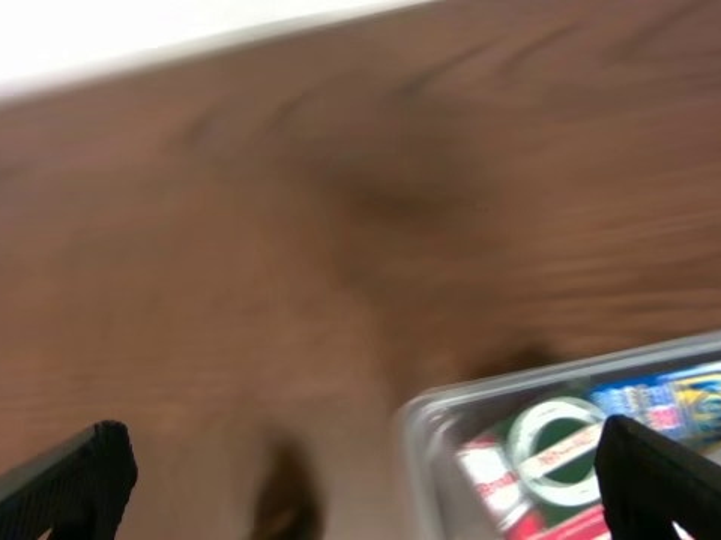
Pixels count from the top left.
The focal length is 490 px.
**Question:** Point <81, 350> — depth? Answer in centimeters.
**Answer:** 38.9 cm

**Question:** What's the distance to point <500, 186> from the camera position? Answer in centimeters.
**Answer:** 39.9 cm

**Question:** In three-dimensional space, how far apart are point <81, 350> and point <407, 404>? Answer in centimeters.
**Answer:** 26.4 cm

**Question:** What is the distance between the camera and point <407, 404>? Answer in centimeters.
**Answer:** 35.5 cm

**Question:** Say which is more distant from the camera: point <464, 318> or point <247, 101>.
**Answer:** Point <247, 101>

**Question:** Depth estimate for point <56, 230>, please. Answer in centimeters.
**Answer:** 42.4 cm

**Question:** Where along the depth axis is point <570, 300>, counting from the camera? Answer in centimeters.
**Answer:** 36.7 cm

